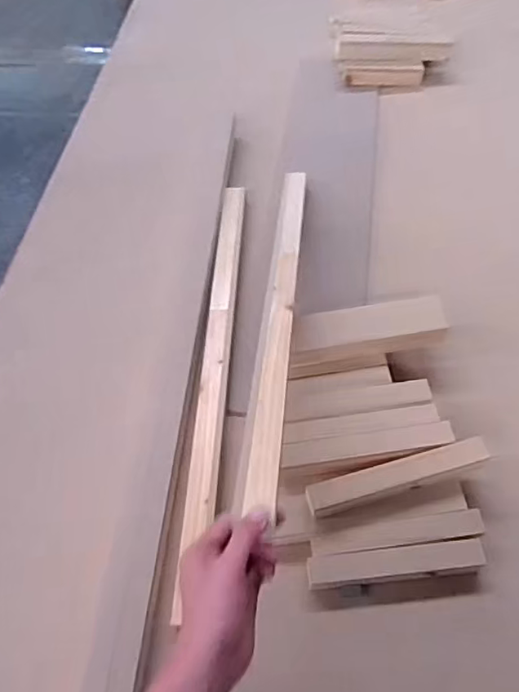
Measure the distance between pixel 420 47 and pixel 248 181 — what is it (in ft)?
1.720

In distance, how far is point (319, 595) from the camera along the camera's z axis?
0.660m

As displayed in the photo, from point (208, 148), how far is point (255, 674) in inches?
35.44

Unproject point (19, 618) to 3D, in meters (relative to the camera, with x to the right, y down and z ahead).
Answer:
(-0.286, 0.326, 0.670)

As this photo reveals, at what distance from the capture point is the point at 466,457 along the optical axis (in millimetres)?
671

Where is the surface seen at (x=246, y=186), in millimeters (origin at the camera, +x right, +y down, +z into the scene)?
(-23, -301, 1065)

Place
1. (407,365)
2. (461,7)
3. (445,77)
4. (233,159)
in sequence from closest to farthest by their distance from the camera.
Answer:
(407,365) → (233,159) → (445,77) → (461,7)

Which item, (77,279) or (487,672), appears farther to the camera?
(77,279)

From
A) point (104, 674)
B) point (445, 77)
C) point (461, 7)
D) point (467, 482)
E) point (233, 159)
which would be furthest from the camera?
point (461, 7)

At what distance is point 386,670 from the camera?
2.105ft

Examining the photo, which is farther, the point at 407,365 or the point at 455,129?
the point at 455,129

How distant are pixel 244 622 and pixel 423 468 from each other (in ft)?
1.061

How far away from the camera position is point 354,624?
656mm

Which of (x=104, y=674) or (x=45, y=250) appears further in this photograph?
(x=45, y=250)

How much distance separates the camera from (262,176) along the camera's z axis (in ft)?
3.532

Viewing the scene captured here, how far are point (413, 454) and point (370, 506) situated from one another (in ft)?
0.278

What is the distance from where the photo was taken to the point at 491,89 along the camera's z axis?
119.3 centimetres

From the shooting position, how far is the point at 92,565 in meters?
0.689

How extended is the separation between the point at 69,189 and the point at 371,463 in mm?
767

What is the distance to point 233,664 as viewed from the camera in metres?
0.444

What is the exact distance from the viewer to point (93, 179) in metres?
1.082

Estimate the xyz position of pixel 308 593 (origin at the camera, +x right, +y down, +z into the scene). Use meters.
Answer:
(0.058, 0.295, 0.658)

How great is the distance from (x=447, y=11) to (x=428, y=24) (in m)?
0.099
